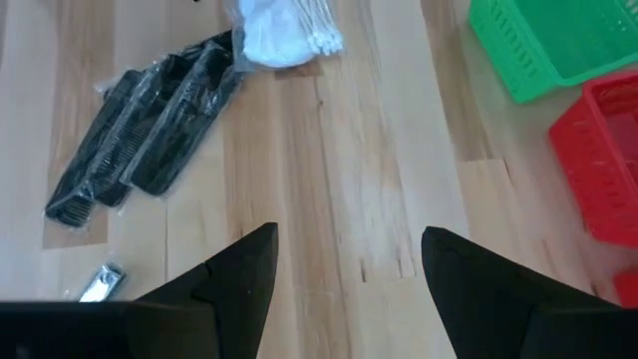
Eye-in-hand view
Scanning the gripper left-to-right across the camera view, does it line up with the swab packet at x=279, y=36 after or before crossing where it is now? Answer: before
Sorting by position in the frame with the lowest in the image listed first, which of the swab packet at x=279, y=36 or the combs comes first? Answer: the combs
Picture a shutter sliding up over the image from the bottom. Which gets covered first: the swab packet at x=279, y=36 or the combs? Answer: the combs
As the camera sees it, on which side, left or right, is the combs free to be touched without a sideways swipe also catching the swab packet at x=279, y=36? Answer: left
